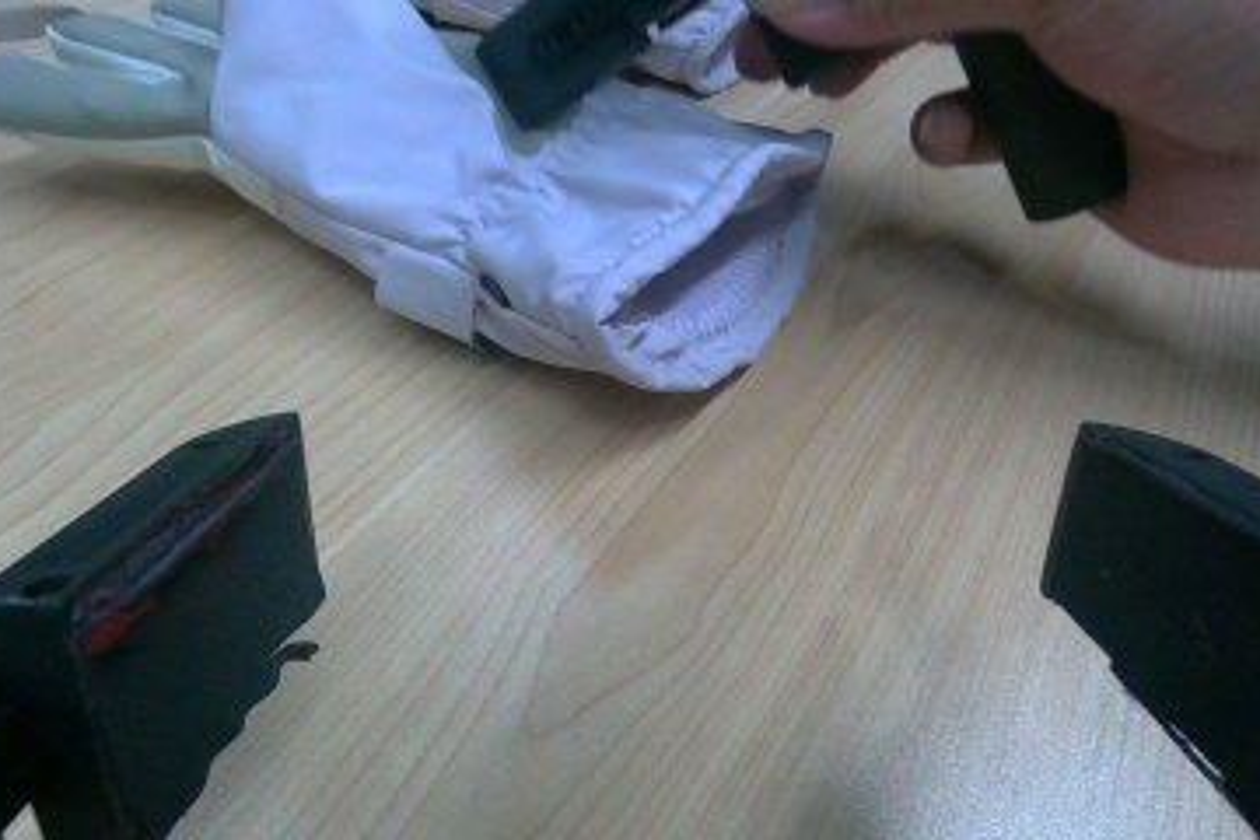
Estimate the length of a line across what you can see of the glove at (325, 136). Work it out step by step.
True size ≈ 22.6 cm
Edge pixels: (55, 50), (798, 287)
Apparent size = √((798 - 55)² + (287 - 50)²) = 780 px
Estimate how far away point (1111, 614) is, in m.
0.082
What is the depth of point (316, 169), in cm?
18.2
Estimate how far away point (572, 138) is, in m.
0.188
